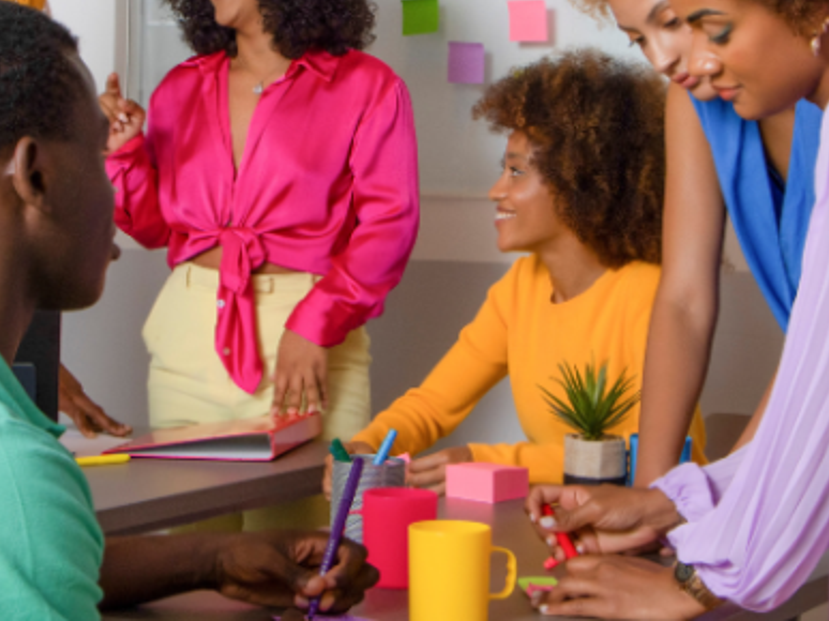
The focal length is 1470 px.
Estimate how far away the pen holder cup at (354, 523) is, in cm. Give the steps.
Opposite edges: (364, 455), (364, 544)
True size ≈ 10.6 cm
Size in the image = 544 − 455 = 89 px
Depth = focal length × true size ÷ size in the image = 1470 × 10.6 ÷ 89 = 175.1 cm
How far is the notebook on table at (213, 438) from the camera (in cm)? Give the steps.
Opposite edges: (102, 453), (321, 426)
True size ≈ 31.4 cm
Size in the image = √((321 − 102)² + (453 − 426)²) = 221 px
Depth = focal length × true size ÷ size in the image = 1470 × 31.4 ÷ 221 = 208.9 cm
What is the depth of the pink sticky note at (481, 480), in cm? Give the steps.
Opposite edges: (444, 479), (529, 486)
True size ≈ 11.0 cm
Size in the image = √((529 − 444)² + (486 − 479)²) = 85 px
Depth = focal length × true size ÷ size in the image = 1470 × 11.0 ÷ 85 = 190.2 cm
